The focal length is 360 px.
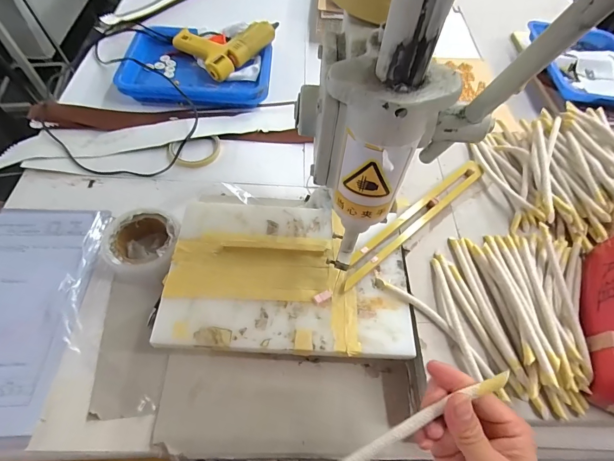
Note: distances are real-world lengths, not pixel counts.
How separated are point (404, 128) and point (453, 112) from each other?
93 millimetres

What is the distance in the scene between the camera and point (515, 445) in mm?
259

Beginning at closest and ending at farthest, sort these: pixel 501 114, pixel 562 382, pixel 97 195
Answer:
pixel 562 382 < pixel 97 195 < pixel 501 114

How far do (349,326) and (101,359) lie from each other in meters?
0.301

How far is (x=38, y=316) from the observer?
1.464 feet

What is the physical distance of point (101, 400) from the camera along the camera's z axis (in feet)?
1.329

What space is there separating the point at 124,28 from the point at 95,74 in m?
0.162

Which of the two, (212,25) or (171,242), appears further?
(212,25)

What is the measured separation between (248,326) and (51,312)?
0.258 metres

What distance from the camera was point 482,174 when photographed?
54.6cm

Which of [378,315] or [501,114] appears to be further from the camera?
[501,114]

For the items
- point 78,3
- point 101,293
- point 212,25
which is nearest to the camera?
point 101,293

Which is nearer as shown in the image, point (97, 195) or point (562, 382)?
point (562, 382)

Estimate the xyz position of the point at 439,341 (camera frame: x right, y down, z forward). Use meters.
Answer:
(0.153, 0.128, 0.410)

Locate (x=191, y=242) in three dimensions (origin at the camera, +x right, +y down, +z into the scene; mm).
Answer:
(-149, 15, 457)

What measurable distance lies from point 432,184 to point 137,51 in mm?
617

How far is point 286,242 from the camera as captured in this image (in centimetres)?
46.9

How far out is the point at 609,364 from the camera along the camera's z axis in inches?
14.23

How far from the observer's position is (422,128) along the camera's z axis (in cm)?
24.4

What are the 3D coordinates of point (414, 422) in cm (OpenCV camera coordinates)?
(8.0, 14.4, 26.7)

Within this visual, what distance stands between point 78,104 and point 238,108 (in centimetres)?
28.9

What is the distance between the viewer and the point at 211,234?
464 millimetres

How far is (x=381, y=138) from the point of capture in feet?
0.796
